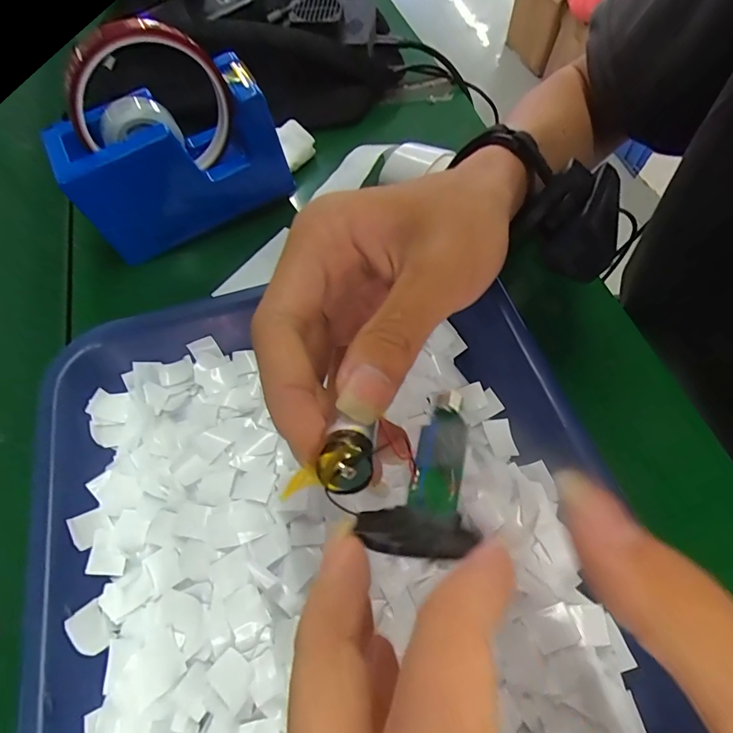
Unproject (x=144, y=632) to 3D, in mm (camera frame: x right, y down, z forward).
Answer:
(-94, 112, 187)

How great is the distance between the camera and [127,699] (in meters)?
0.175

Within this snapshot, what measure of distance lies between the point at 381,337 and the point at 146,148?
20.9 cm

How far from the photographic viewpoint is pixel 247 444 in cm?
23.3

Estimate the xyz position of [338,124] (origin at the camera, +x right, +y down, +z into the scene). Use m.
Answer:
(-0.024, -0.209, 0.383)

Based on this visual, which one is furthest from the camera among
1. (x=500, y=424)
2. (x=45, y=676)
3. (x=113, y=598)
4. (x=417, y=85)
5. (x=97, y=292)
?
(x=417, y=85)

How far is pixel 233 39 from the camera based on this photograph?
13.85 inches

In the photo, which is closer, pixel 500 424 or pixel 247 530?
pixel 247 530

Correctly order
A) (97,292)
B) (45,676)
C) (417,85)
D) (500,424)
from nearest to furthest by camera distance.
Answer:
(45,676) → (500,424) → (97,292) → (417,85)

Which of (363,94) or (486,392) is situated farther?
(363,94)

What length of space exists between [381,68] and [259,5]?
0.373 ft

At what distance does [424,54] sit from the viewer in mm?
408

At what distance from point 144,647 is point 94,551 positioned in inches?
1.92

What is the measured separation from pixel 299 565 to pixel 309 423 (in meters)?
0.100

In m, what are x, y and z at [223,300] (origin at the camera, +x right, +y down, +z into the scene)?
(-0.082, -0.038, 0.253)

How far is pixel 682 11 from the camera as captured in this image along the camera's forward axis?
22.2 cm

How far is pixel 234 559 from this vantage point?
198mm

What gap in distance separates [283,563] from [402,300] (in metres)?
0.130

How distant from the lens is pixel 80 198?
0.853ft

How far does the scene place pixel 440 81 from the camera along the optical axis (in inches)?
16.50

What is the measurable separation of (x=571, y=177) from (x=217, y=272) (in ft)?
0.948

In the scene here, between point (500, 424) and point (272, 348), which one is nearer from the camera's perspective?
point (272, 348)

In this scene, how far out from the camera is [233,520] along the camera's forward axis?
0.205m
